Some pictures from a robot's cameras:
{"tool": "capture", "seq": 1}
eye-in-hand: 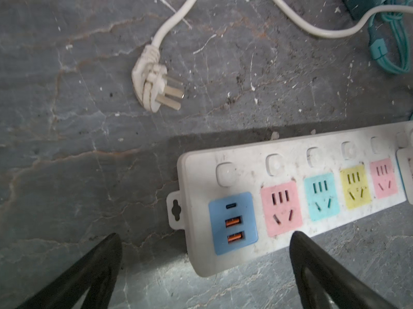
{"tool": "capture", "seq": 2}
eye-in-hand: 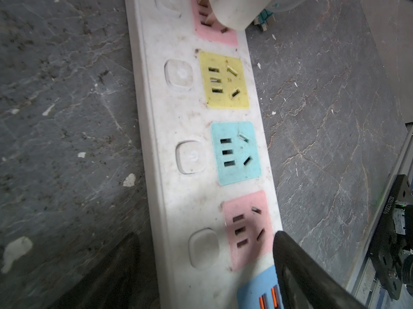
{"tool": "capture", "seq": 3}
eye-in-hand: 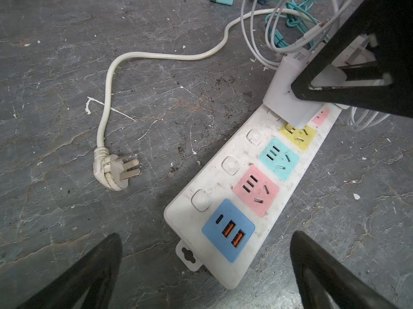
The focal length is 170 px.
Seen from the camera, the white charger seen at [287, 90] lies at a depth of 15.5 cm.
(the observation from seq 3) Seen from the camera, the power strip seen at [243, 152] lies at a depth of 17.5 cm.
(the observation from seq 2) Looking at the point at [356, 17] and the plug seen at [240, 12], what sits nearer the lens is the plug seen at [240, 12].
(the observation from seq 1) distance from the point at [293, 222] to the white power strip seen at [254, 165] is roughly 5.2 cm
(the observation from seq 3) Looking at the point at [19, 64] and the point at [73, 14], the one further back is the point at [73, 14].
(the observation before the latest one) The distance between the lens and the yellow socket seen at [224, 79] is 10.7 cm.
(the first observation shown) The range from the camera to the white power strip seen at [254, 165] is 13.2 cm.
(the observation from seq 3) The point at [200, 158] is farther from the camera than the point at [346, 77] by 6.7 cm.
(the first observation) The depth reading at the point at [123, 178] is 13.3 cm.
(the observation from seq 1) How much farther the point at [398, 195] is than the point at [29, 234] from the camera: 6.2 cm.
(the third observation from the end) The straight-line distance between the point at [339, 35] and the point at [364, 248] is 24.2 cm.
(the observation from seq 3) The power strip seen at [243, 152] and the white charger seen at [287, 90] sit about 6.7 cm from each other.
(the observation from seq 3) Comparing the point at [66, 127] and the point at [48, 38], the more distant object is the point at [48, 38].
